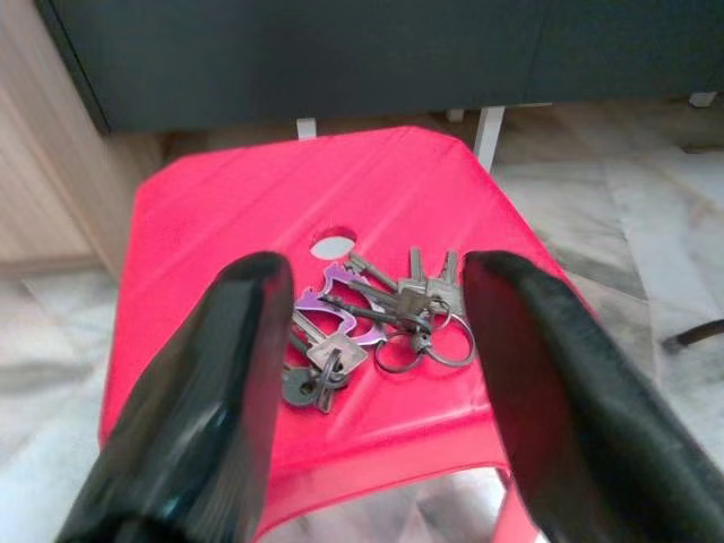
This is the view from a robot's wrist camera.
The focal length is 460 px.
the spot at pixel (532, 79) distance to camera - 841 millimeters
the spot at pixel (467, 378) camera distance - 239 millimeters
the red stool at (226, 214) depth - 325 millimeters
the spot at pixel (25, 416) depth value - 687 millimeters
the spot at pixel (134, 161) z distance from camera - 938 millimeters
